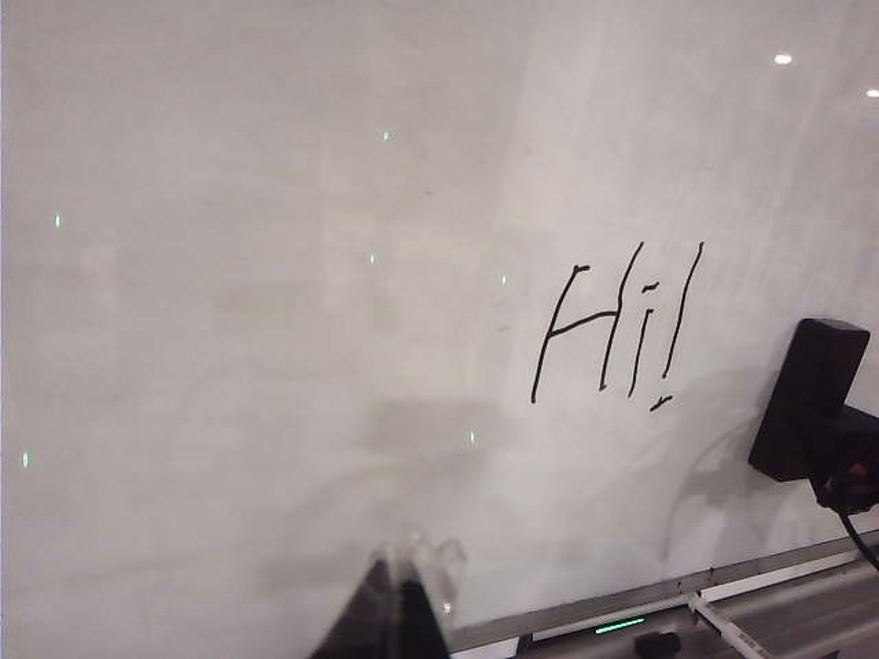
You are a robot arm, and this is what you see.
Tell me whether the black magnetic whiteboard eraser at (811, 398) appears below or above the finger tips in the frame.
Above
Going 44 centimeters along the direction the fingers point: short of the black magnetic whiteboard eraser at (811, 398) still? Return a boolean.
False
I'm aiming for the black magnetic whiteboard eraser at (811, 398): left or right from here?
Right
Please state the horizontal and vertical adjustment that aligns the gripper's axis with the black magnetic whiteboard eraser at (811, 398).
26.9 centimeters to the right, then 7.2 centimeters down
